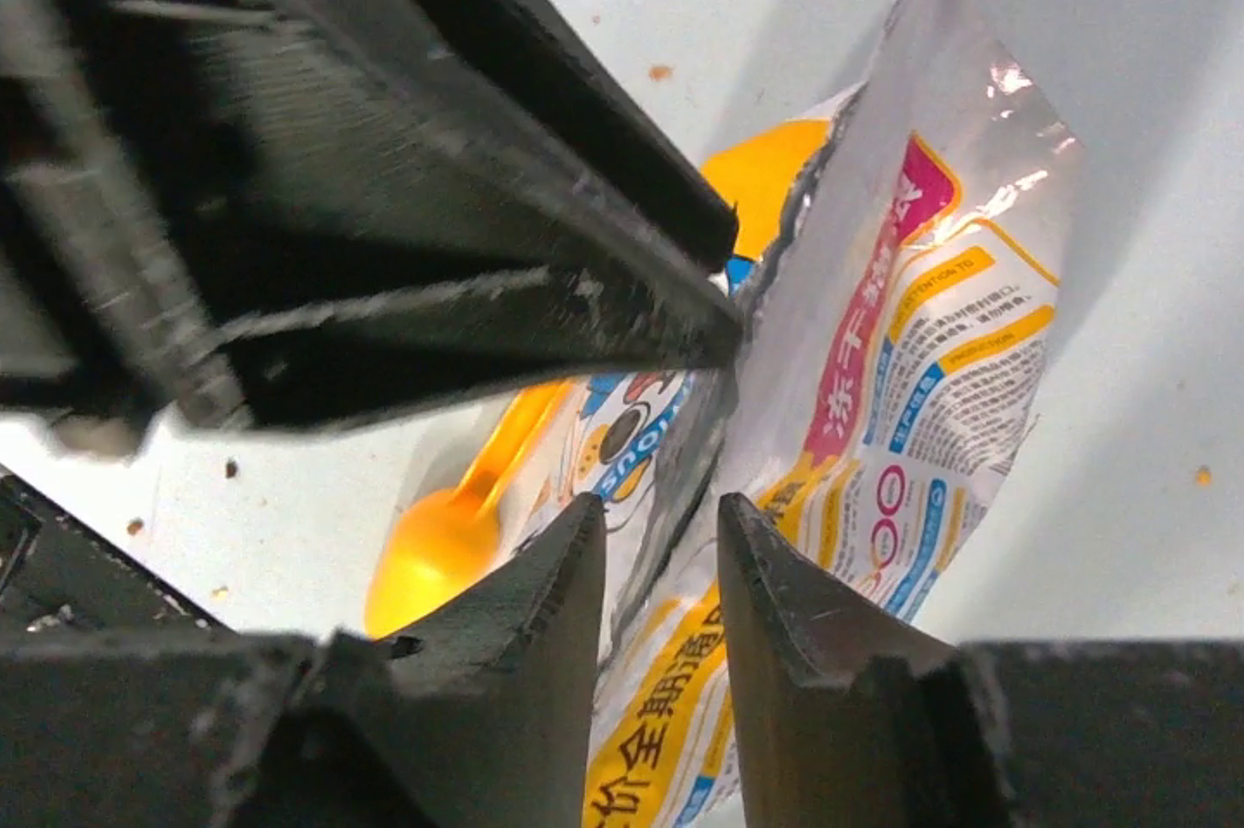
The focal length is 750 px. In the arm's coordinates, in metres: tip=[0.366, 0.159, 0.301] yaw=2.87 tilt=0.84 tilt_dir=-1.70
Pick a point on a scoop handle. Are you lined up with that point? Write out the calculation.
Scoop handle: at (530, 412)
Going straight down, the gripper lands at: (663, 497)
Error right in the picture ≈ -0.119 m
Error up in the picture ≈ 0.004 m
Picture right, in the arm's axes = (cos(yaw), sin(yaw)) = (cos(2.87), sin(2.87)) = (-0.963, 0.268)
Picture up, in the arm's axes = (-sin(yaw), cos(yaw)) = (-0.268, -0.963)
Move = error right × picture right + error up × picture up = -0.119 × (-0.963, 0.268) + 0.004 × (-0.268, -0.963) = (0.114, -0.036) m
Goal = tip + move = (0.366, 0.159) + (0.114, -0.036) = (0.480, 0.123) m
Distance to move = √(0.114² + (-0.036)²) = 0.120 m
Lined up (within 0.02 m)? 0.120 ≥ 0.02, so no
